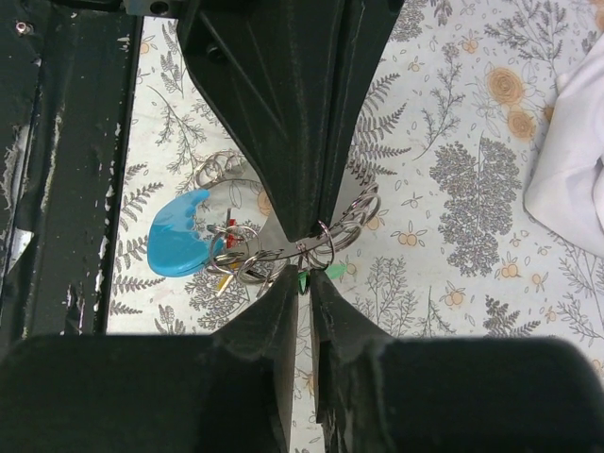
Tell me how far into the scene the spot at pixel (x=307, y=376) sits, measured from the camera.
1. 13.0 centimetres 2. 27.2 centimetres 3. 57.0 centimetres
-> 2.
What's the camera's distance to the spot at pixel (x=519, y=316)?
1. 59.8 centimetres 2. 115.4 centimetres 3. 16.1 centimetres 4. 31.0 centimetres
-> 4.
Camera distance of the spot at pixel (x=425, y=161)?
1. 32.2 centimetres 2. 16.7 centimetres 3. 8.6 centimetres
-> 1.
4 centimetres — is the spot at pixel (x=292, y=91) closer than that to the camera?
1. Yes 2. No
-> 2.
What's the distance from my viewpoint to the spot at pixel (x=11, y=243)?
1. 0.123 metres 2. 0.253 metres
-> 2.
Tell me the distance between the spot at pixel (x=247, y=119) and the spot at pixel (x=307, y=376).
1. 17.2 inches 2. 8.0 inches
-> 2.
